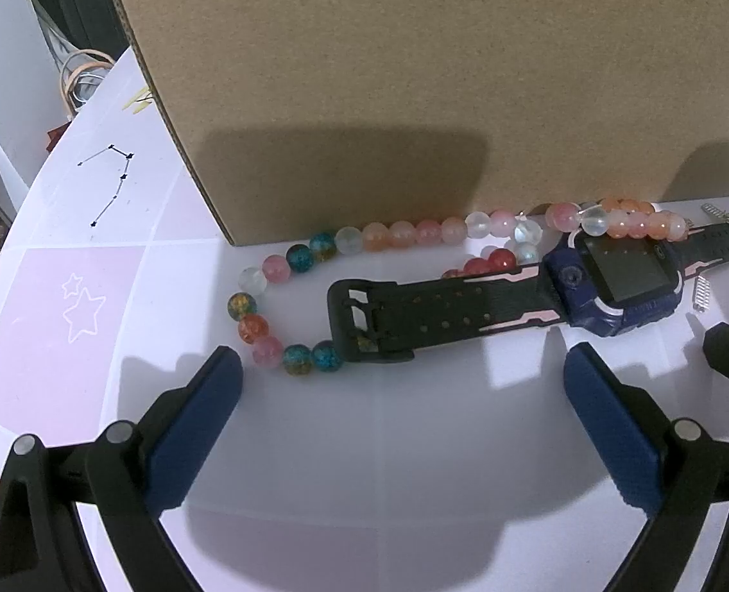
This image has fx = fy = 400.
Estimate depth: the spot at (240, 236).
Approximately 126 mm
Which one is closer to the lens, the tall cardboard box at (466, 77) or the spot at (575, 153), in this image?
The tall cardboard box at (466, 77)
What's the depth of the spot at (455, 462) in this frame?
Approximately 93 mm
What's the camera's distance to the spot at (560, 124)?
Approximately 91 mm
